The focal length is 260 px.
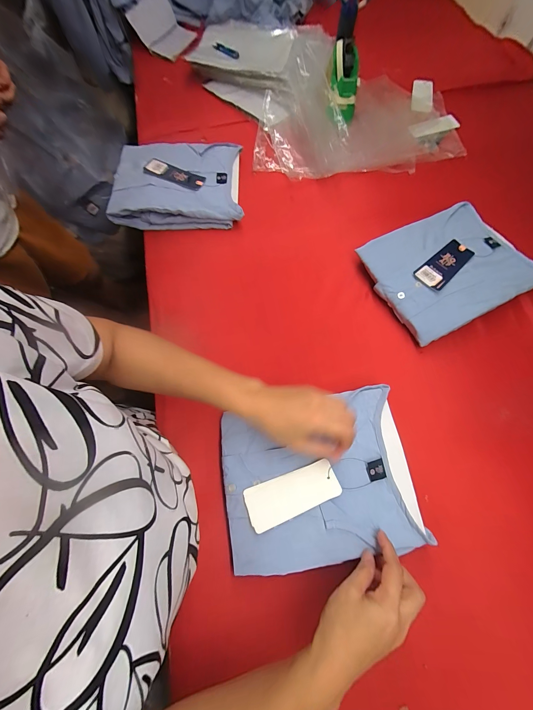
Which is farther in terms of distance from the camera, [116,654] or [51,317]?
[51,317]

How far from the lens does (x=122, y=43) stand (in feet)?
2.55

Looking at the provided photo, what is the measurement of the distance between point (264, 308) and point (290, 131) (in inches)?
17.42

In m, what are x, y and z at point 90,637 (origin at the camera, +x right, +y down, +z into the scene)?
(-0.109, 0.175, 0.161)

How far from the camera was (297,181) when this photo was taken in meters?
0.57

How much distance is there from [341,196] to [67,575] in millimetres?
667

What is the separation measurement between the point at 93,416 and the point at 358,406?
323 mm

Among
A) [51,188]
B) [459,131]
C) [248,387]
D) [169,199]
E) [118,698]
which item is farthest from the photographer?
[51,188]

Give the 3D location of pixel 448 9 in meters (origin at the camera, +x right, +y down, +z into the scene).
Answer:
(0.474, -0.899, 0.678)

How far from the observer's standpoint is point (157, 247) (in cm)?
54.8

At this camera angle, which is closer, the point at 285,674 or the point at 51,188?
the point at 285,674

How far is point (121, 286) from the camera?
1372mm

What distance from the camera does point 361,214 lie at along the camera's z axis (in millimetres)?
527

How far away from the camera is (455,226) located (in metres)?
0.48

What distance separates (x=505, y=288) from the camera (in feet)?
1.42

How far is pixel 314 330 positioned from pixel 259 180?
373mm

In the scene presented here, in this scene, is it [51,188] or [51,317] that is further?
[51,188]

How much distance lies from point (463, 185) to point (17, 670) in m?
0.88

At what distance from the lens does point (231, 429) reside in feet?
1.27

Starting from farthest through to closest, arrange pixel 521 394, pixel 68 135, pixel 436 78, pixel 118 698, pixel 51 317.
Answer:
pixel 68 135
pixel 436 78
pixel 521 394
pixel 51 317
pixel 118 698

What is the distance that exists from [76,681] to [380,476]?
0.33m

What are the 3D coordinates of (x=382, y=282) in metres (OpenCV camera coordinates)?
(0.203, -0.127, 0.456)

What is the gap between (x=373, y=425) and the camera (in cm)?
37.2
